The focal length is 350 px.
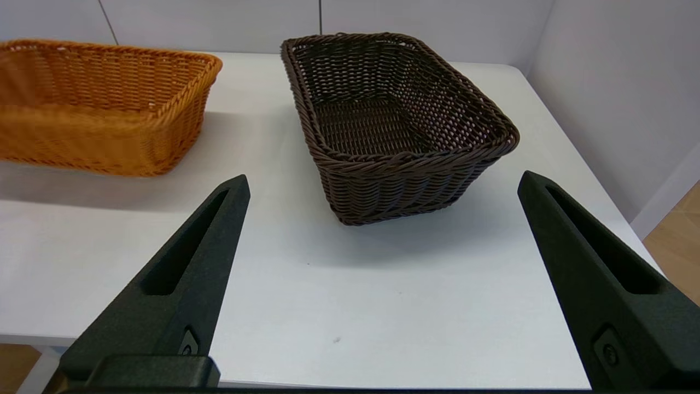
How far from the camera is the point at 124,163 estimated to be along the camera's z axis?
361 mm

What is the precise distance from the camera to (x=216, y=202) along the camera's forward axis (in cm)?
10.3

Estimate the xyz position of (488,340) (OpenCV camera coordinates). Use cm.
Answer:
(10.1, 10.3, 25.7)

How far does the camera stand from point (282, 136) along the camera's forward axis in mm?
461

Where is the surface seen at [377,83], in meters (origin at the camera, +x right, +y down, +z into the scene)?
(0.039, -0.165, 0.502)

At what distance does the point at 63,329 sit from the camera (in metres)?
0.256

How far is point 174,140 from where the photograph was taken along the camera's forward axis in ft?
1.223

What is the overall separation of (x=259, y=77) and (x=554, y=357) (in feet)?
1.836

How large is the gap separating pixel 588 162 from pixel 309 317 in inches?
16.82

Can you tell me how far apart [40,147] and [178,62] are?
0.176 metres

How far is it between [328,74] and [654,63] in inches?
14.59

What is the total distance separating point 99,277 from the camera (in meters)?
0.290

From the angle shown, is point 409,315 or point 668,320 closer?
point 668,320

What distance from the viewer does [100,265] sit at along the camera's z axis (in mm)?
299

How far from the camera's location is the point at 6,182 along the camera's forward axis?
1.240 ft

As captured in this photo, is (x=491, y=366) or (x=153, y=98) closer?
(x=491, y=366)

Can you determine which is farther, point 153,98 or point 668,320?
point 153,98

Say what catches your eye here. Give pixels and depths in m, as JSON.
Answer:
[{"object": "orange-tan basket", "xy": [98, 110], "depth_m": 0.483}, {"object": "dark brown basket", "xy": [394, 110], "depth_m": 0.494}]
